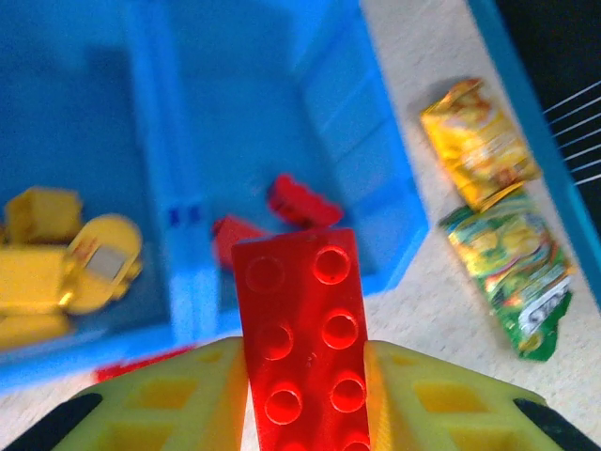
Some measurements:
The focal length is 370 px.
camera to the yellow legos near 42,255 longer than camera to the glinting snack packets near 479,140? no
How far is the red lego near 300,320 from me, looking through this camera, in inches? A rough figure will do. 4 in
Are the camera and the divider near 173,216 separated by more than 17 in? no
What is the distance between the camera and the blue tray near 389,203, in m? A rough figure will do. 0.26 m
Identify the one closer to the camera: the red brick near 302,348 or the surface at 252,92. the red brick near 302,348
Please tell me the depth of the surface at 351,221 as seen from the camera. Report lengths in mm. 310 mm
